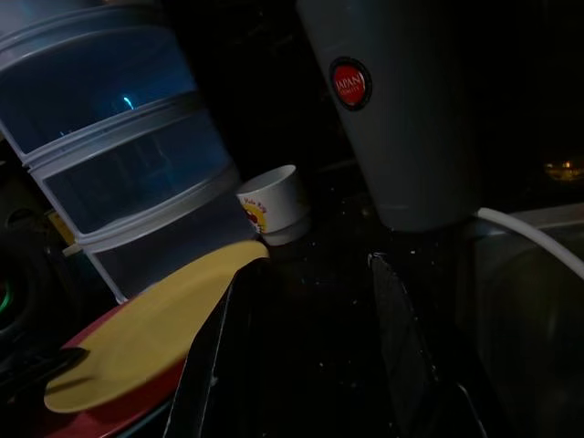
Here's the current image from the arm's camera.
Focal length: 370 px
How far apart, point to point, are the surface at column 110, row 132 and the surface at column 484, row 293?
~39.9 cm
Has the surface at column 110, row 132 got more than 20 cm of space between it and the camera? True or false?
true
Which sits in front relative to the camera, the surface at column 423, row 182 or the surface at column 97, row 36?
the surface at column 423, row 182
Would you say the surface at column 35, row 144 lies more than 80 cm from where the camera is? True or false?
false
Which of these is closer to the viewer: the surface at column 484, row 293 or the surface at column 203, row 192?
the surface at column 484, row 293
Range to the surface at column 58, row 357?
~34.0 cm
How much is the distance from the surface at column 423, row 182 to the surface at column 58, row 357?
~37.4 cm
